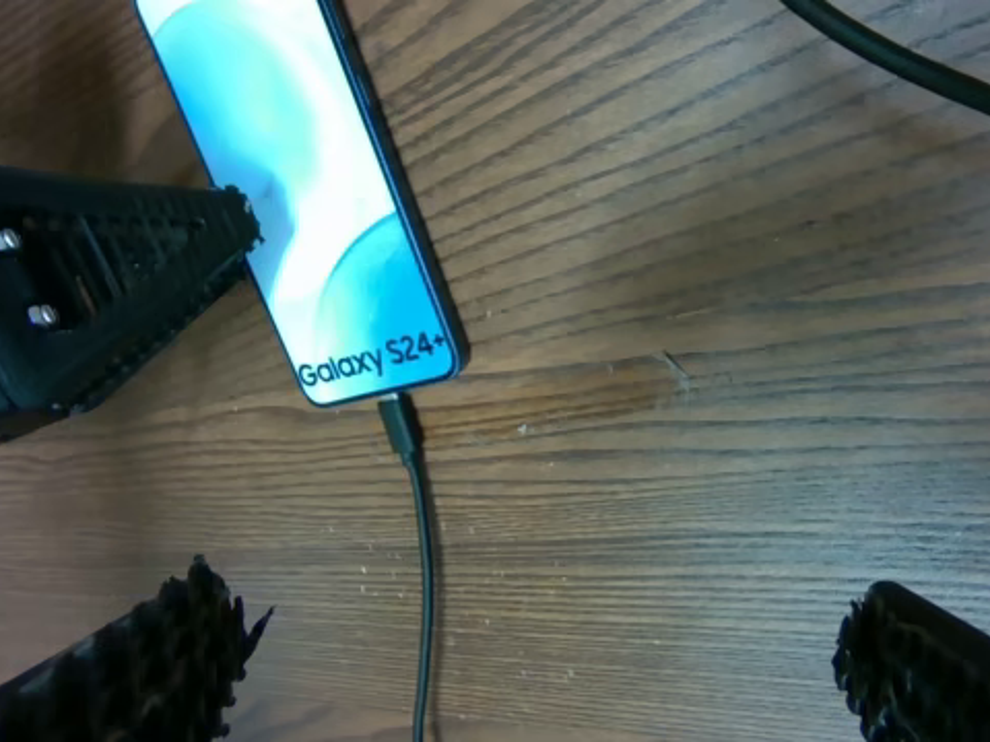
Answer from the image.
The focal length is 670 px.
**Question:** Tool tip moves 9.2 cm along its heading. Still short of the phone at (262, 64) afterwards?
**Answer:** Yes

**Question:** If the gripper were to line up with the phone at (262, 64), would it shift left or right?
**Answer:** Left!

